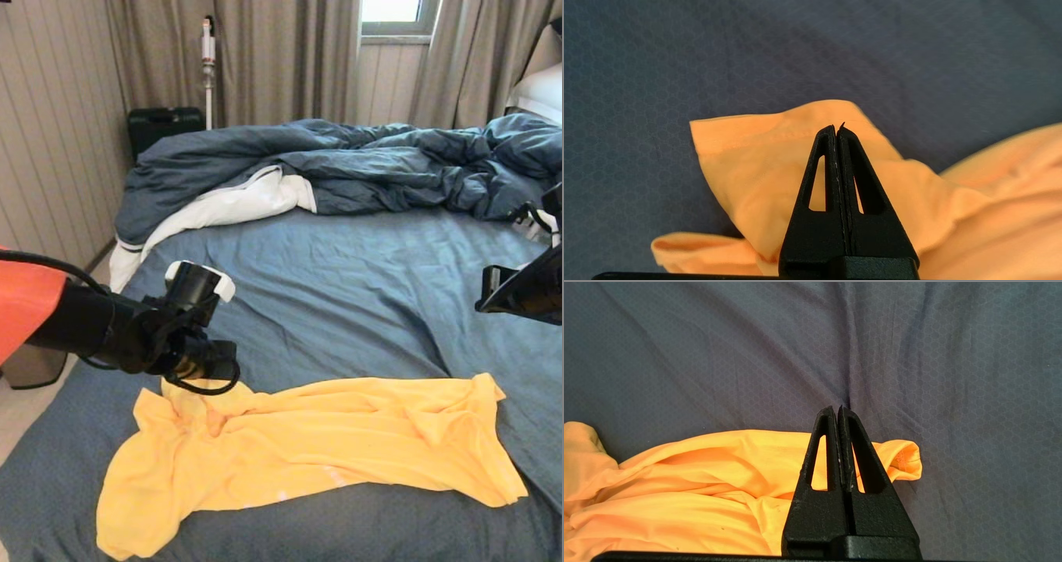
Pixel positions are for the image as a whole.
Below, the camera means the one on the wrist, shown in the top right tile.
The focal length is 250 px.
* **the sleeve at (750, 162) camera range (centimeters):** 14.6
* **depth of pixel (627, 112) (centimeters):** 15.4
* **depth to pixel (753, 48) (centimeters):** 16.3
